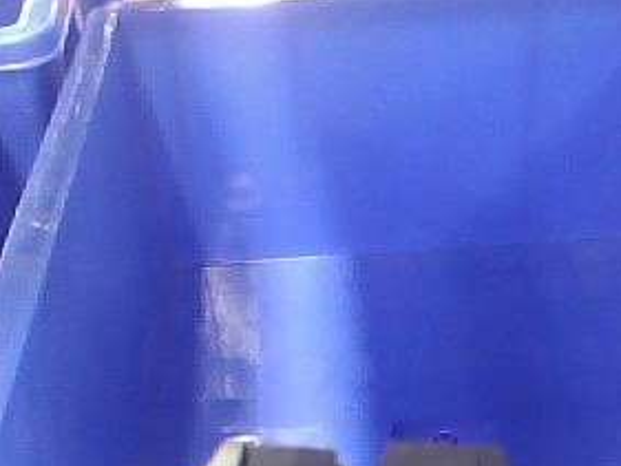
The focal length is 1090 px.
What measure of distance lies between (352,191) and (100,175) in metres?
0.194

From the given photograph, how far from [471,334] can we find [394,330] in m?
0.044

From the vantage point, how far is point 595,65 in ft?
2.029

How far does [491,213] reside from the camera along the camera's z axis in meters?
0.666

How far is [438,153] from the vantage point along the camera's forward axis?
0.644 meters

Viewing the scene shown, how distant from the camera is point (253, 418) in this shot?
567 millimetres

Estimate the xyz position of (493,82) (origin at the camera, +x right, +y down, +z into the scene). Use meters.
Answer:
(0.104, -0.085, 0.622)

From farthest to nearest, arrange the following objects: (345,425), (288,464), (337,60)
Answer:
(337,60) → (345,425) → (288,464)

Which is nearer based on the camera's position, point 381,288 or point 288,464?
point 288,464

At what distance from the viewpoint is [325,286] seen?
2.155 ft

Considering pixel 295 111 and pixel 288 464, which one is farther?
pixel 295 111

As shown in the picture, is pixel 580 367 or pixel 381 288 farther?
pixel 381 288

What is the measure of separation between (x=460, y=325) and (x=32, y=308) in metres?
0.304

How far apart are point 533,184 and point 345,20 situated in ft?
0.504

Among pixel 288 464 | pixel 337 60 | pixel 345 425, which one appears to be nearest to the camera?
pixel 288 464

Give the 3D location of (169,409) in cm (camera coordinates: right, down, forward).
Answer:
(-7.4, 9.3, 57.2)

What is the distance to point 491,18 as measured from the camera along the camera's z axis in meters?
0.604

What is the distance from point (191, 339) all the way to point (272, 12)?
18.9cm

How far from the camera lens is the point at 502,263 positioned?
2.183 ft

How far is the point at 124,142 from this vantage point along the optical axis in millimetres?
569

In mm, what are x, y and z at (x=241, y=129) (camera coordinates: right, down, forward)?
(-40, -60, 635)

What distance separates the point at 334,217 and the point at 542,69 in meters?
0.151

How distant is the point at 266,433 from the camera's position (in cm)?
55.1
